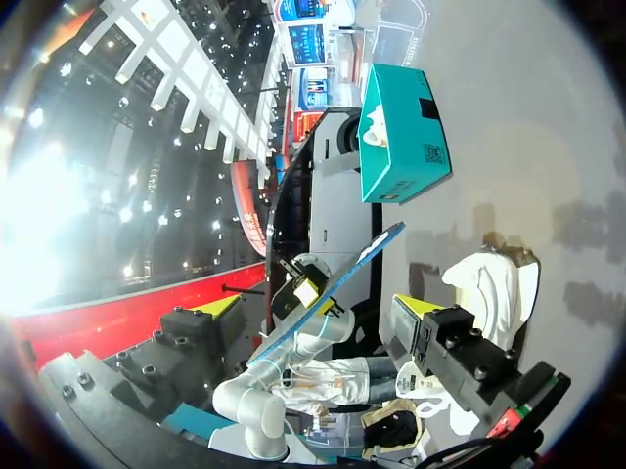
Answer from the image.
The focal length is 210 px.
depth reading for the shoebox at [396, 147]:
36.0 centimeters.
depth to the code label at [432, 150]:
35.7 centimeters.
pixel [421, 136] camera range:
36.1 centimeters.
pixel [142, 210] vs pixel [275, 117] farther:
Pixel [275, 117].
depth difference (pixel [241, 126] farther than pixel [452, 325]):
648.9 centimeters.
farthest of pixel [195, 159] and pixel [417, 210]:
Pixel [195, 159].
